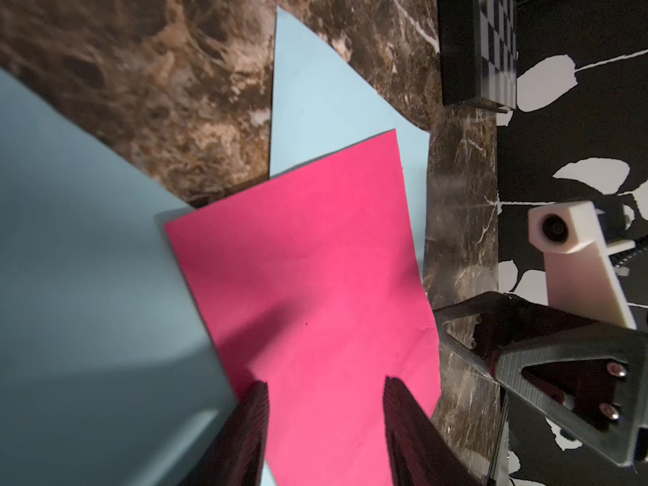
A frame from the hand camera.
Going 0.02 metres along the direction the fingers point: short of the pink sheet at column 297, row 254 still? Yes.
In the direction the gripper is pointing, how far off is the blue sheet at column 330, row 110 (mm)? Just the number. 73
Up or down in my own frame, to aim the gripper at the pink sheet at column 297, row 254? up
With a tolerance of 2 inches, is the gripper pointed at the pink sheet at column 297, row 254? Yes.
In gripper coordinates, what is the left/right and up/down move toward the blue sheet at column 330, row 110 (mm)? right: 4, up: 80
